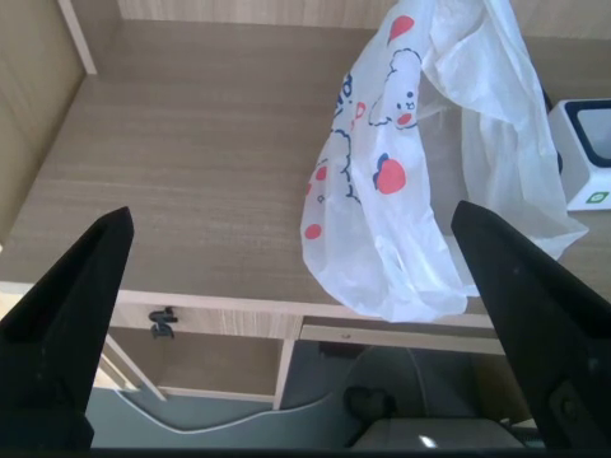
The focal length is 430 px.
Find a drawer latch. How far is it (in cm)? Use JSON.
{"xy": [163, 317], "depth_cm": 45.5}
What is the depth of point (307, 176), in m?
0.499
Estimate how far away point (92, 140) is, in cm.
53.2
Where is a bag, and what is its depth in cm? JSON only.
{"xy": [439, 112], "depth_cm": 52.3}
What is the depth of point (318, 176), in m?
0.444
